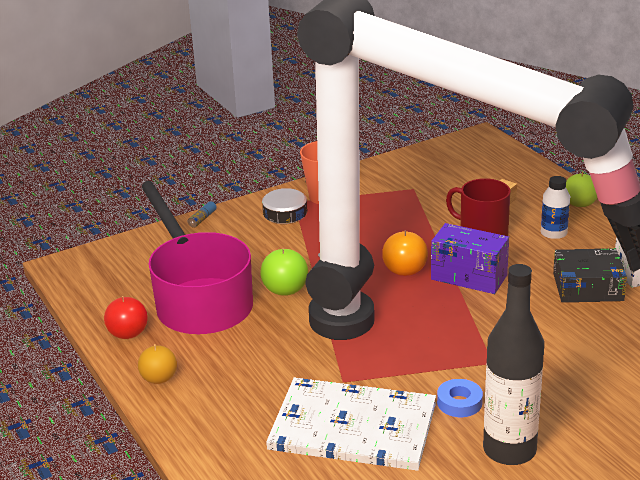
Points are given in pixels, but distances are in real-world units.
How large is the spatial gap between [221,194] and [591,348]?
2.07m

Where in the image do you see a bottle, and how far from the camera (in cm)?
(555,209), 215.1 cm

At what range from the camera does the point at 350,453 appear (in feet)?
5.54

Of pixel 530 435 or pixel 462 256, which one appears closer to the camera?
pixel 530 435

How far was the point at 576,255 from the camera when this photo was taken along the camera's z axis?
2040mm

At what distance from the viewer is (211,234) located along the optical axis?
2.06m

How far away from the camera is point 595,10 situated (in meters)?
4.31

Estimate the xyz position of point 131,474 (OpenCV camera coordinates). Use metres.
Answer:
(-0.427, 0.531, 2.714)

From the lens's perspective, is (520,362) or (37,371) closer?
(520,362)

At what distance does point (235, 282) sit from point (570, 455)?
60.3 cm

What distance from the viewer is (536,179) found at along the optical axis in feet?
7.79

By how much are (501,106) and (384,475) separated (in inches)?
21.04

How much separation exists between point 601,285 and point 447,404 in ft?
1.30

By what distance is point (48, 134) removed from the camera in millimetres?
4226

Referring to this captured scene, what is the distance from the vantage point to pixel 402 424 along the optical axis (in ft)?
5.70

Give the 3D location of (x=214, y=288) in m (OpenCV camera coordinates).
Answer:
(-0.170, 0.078, 1.929)

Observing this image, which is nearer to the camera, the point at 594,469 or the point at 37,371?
the point at 594,469

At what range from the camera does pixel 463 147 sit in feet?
8.21
